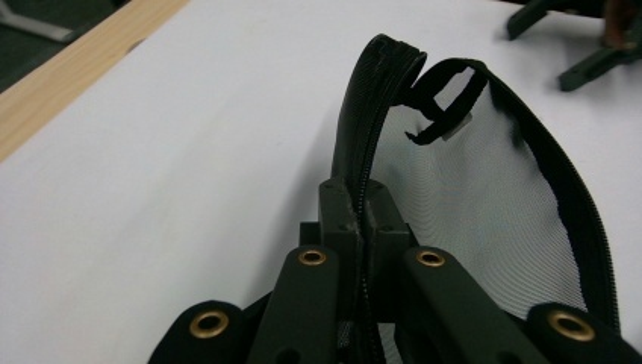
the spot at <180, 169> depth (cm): 23.6
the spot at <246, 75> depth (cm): 29.7
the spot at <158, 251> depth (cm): 20.1
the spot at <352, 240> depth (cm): 8.1
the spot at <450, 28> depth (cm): 34.8
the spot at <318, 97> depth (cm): 28.1
